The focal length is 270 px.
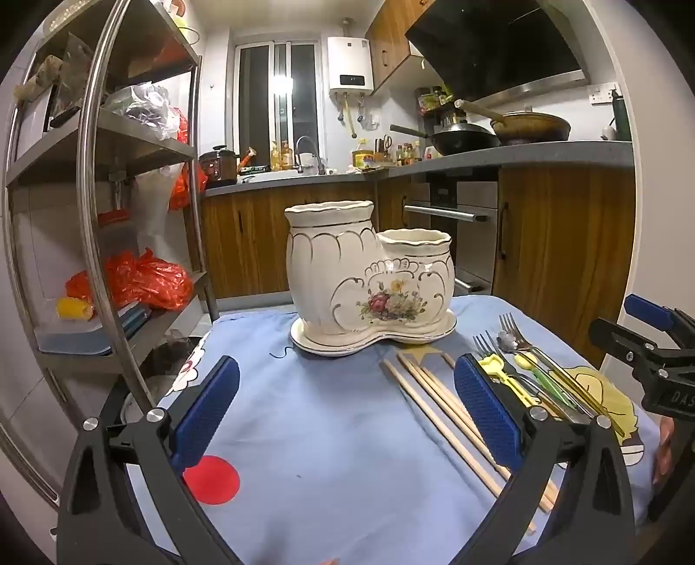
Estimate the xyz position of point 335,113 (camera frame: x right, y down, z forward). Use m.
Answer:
(-0.072, -1.386, 1.841)

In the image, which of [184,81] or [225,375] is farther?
[184,81]

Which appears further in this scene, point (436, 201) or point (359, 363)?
point (436, 201)

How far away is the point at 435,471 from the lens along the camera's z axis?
0.433 feet

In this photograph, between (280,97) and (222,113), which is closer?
(222,113)

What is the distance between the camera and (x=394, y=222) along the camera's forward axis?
4.447 feet

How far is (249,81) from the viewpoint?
5.602 feet

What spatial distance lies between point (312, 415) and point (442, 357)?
14.4 centimetres

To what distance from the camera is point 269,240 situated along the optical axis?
1538 millimetres

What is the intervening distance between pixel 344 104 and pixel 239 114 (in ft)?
2.922

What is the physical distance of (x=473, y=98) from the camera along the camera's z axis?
3.548 ft

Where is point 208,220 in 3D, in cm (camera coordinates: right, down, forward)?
(-81.4, -38.8, 142.2)

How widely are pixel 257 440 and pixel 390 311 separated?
0.166 meters

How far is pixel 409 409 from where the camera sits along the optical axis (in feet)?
0.623

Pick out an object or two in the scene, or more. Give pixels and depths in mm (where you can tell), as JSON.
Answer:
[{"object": "gold fork", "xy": [560, 378], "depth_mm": 185}, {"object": "cream two-pot ceramic utensil holder", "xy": [369, 278], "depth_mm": 235}, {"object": "oven", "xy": [460, 226], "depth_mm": 789}, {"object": "metal shelf rack", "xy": [87, 182]}]

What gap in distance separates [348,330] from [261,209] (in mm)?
1400

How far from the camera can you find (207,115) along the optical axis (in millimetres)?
1529

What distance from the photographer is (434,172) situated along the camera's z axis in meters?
0.885
